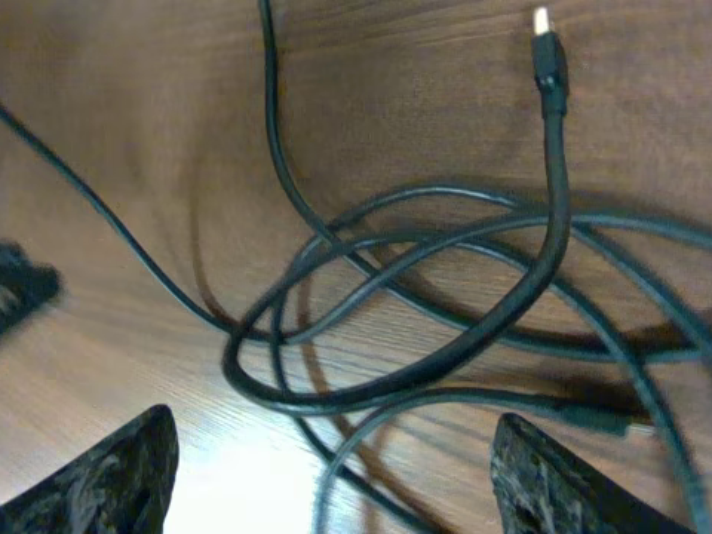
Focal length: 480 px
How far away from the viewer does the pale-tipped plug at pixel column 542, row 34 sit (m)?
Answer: The camera is 0.176 metres from the pale-tipped plug at pixel column 542, row 34.
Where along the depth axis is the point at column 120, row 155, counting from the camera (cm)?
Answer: Somewhere near 32.8 centimetres.
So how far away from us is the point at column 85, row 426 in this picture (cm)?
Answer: Close to 33.3 centimetres.
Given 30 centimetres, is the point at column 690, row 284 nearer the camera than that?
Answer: Yes
